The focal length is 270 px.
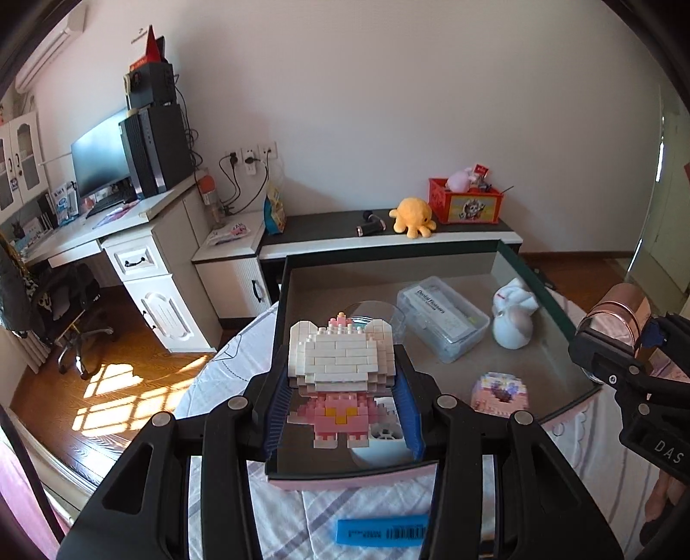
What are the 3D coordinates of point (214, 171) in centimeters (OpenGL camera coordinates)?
(-61.4, 55.2, -112.0)

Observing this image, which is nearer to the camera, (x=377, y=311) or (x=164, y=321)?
(x=377, y=311)

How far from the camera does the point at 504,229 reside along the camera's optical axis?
1102mm

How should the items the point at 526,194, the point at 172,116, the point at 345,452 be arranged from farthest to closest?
the point at 526,194 > the point at 172,116 > the point at 345,452

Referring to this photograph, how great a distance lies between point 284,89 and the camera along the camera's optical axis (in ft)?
3.058

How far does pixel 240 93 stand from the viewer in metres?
0.918

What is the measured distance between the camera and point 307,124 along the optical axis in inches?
41.21

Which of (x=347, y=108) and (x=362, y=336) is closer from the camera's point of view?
(x=362, y=336)

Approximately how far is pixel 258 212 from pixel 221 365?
111.6cm

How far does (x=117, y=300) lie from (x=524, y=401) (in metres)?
2.261

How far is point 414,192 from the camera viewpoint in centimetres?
127.5

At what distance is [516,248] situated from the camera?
41.06 inches

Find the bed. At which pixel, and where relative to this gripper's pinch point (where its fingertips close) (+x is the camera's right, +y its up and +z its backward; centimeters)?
[224, 371], offset (-11.8, -5.5, -11.5)

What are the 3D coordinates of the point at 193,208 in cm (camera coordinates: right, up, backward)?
(-64.2, 33.3, -100.9)

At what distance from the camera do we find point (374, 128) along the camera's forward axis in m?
1.071

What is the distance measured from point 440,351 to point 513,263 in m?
0.159

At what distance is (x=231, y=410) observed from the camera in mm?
70

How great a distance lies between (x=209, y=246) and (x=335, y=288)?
0.929 meters
